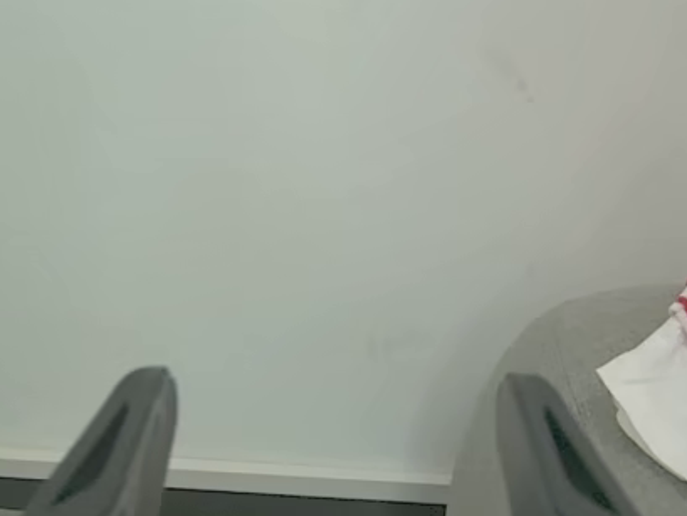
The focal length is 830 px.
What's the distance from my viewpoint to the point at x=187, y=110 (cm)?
Roughly 60.2 cm.
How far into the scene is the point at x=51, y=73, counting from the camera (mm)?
Somewhere near 595 mm.
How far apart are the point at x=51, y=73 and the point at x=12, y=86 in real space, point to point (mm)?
About 32 mm, straight-line.
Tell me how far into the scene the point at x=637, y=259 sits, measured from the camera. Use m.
The depth is 0.631 m.
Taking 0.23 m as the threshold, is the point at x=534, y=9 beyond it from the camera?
yes
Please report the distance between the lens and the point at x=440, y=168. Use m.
It's about 0.609 m away.
